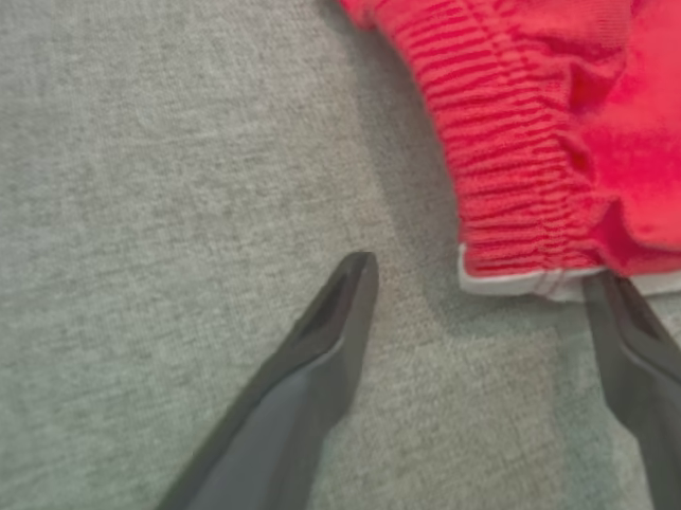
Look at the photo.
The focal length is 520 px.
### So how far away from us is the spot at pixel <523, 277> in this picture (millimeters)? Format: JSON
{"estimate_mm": 85}

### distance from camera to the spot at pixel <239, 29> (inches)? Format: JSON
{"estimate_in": 4.9}

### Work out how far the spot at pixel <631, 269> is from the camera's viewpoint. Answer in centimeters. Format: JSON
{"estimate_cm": 8.5}

